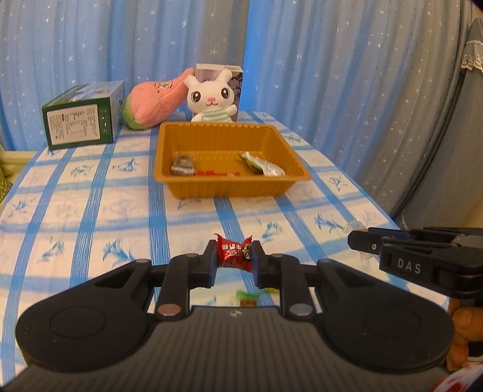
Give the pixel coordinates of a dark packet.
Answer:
(181, 165)

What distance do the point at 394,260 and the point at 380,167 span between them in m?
1.23

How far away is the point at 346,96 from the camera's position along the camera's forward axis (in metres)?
0.82

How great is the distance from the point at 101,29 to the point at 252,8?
0.57 metres

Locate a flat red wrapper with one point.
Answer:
(216, 172)

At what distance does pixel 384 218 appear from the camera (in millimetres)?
417

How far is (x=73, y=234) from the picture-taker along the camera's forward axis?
0.930ft

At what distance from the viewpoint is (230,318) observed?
0.186 feet

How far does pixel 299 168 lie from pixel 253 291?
24.6cm

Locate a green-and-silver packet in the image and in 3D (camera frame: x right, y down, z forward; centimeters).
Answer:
[262,165], at (5.7, -5.3, 46.1)

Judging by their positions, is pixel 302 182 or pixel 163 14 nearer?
pixel 302 182

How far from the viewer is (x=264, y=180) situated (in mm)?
367

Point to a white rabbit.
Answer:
[213, 99]

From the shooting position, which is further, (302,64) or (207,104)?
(302,64)

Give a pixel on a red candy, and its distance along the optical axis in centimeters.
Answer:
(234, 253), 14.1 centimeters

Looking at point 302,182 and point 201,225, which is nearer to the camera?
point 201,225

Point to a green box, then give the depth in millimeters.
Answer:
(82, 119), 447 millimeters

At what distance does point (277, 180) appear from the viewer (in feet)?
1.22

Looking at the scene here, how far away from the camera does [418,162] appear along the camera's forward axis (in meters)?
0.95

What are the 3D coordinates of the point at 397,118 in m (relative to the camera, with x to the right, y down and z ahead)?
(0.859, -0.383, 0.916)

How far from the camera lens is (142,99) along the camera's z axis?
1.772 feet

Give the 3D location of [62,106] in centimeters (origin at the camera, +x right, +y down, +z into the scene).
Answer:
(-42.8, -20.9, 40.7)

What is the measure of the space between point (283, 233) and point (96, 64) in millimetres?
888
